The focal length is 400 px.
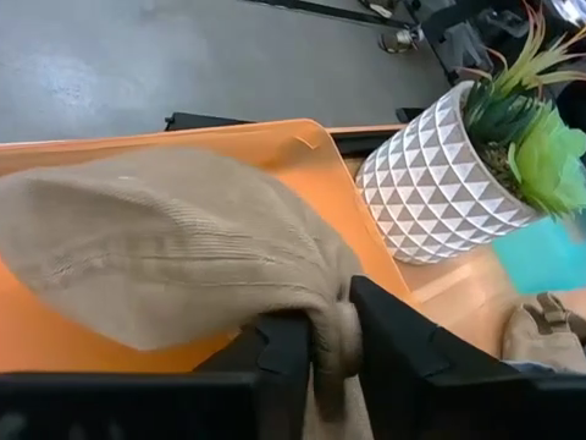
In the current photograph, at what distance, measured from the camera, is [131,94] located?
1.298m

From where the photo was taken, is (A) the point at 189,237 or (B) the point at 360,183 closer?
(A) the point at 189,237

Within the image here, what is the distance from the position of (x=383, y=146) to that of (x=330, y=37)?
197.8 cm

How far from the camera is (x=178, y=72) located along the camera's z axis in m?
1.451

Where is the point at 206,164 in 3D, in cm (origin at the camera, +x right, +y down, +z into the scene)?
(-2.7, -1.8, 12.6)

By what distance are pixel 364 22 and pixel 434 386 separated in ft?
8.908

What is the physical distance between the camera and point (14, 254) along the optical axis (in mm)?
120

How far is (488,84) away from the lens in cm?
29.6

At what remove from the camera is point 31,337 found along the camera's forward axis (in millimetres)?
204

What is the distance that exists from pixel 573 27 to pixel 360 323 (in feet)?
7.859

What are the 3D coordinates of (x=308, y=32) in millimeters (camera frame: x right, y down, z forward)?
(79, -964, 2038)

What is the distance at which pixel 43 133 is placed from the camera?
3.587 feet

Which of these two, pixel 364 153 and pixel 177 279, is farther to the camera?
pixel 364 153

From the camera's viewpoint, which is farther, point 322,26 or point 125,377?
point 322,26

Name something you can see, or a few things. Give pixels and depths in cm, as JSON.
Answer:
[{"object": "tan hat", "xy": [165, 249], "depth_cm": 9.8}]

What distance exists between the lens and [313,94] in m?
1.845

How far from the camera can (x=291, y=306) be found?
0.082m

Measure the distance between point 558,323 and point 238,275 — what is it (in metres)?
0.455
